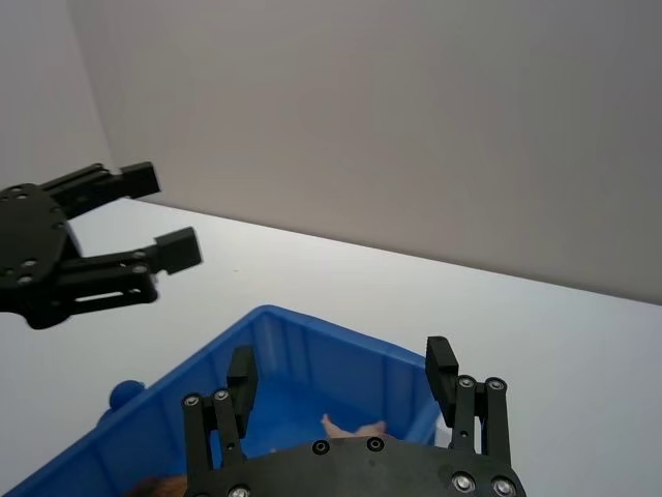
Is point (300, 52) in front of point (359, 363), as seen from the camera?
=> no
What's the camera depth reading for point (126, 371)? Give it in centimeters.
=> about 40.3cm
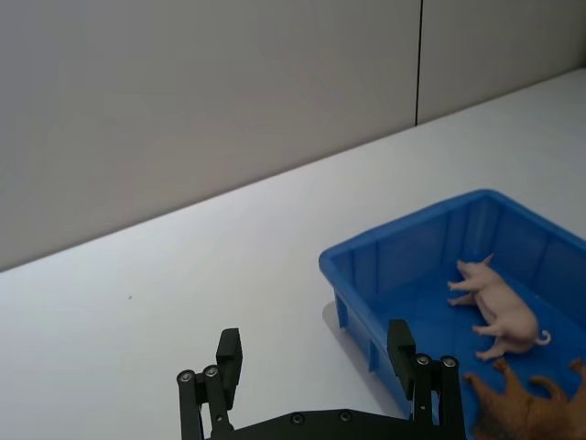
Is the pig at (494, 307) in front of point (93, 140), as seen from the camera?
=> yes
What's the camera depth reading for point (186, 194)? Give it in centimeters.
=> about 49.3cm
